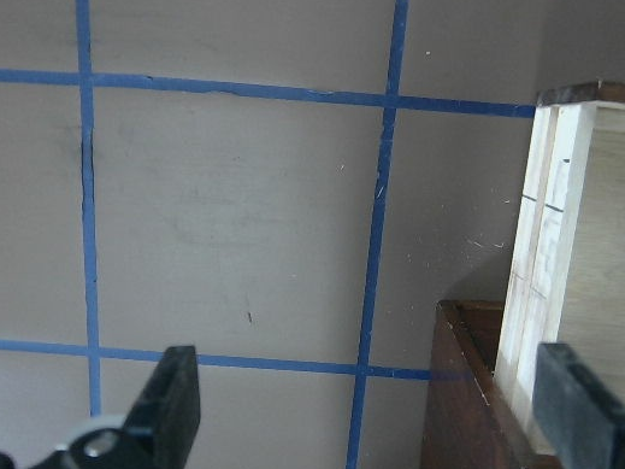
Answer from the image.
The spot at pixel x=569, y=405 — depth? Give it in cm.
12.1 cm
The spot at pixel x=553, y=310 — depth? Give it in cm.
30.2 cm
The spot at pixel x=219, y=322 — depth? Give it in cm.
49.3 cm
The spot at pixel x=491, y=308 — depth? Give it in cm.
46.5 cm
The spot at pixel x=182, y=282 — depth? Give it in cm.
48.3 cm
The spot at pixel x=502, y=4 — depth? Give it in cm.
41.1 cm
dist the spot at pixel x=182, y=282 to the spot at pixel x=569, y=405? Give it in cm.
39.8 cm
